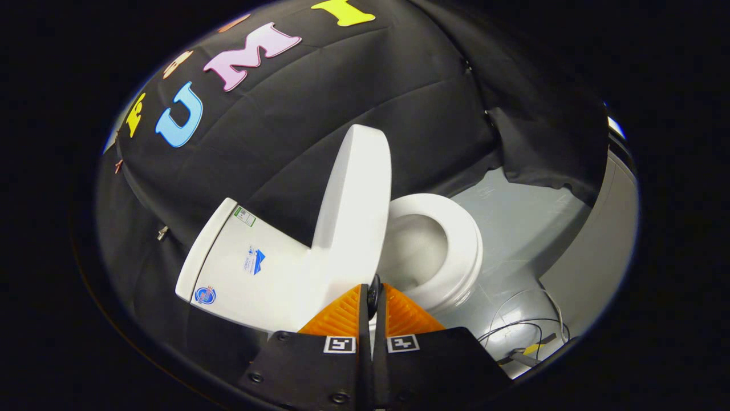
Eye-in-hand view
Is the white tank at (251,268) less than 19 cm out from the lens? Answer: no
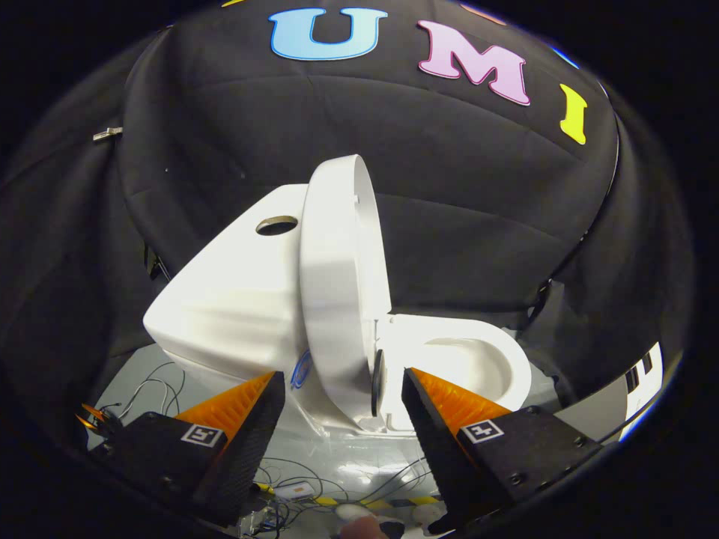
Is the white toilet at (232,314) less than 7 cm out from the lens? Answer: no
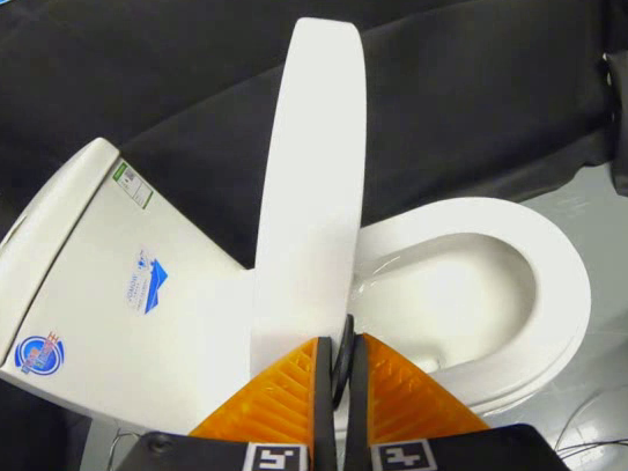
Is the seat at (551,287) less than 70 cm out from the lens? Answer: yes
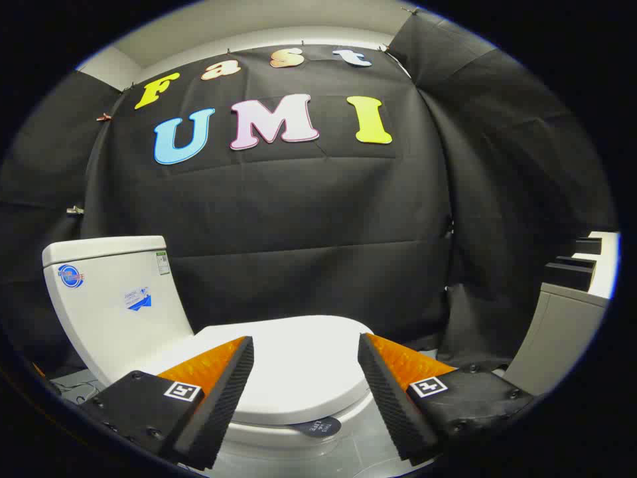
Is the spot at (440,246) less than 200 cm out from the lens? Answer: yes
